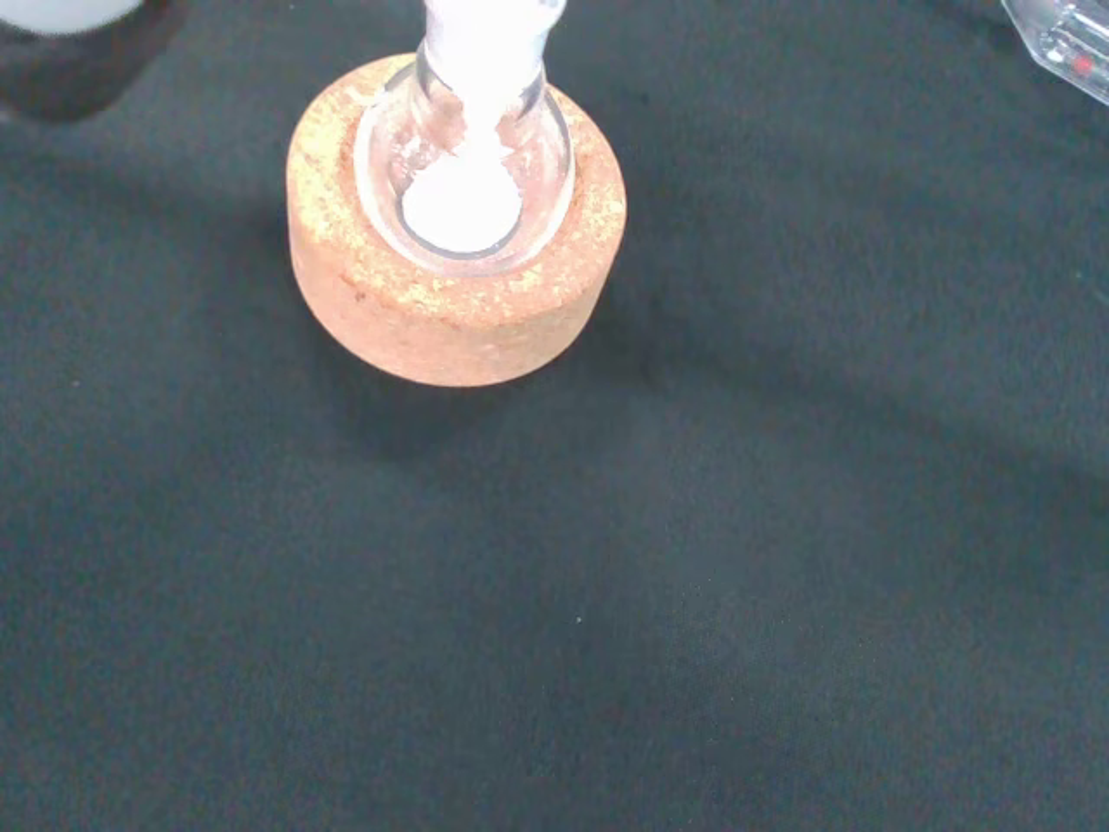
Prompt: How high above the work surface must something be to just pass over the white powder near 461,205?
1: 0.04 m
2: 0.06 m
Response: 1: 0.04 m

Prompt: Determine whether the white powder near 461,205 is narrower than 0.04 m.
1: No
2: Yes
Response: 2: Yes

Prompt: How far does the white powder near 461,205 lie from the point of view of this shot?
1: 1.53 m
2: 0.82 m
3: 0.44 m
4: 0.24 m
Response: 4: 0.24 m

